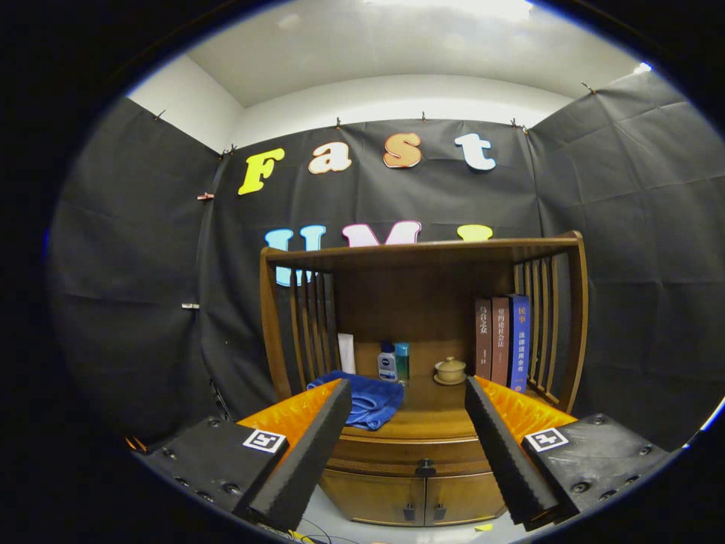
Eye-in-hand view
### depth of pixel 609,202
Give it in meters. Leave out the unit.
0.54

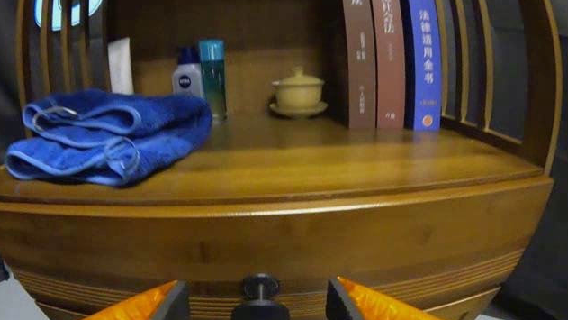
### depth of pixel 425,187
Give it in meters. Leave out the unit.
0.18

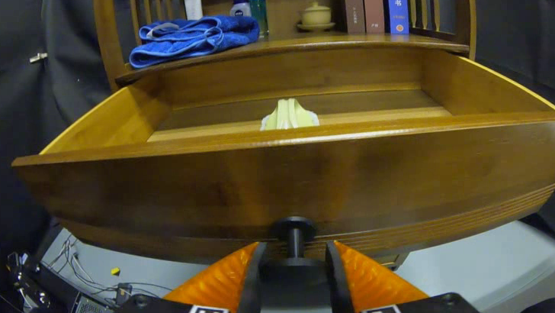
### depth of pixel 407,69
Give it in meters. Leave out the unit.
0.36

